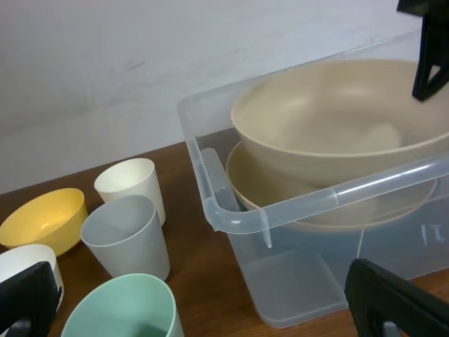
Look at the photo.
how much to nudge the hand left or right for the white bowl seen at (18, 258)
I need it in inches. left by 8.7
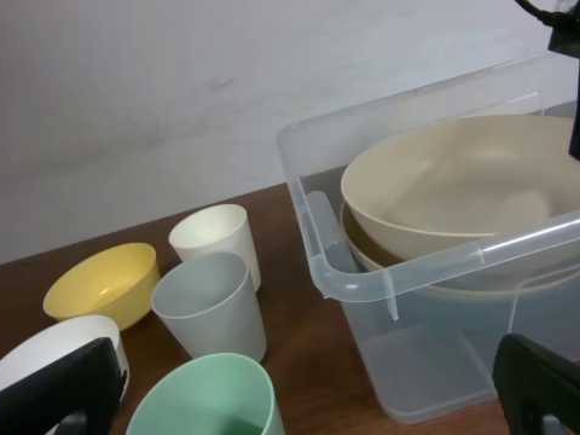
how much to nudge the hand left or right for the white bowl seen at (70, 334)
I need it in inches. left by 8.7
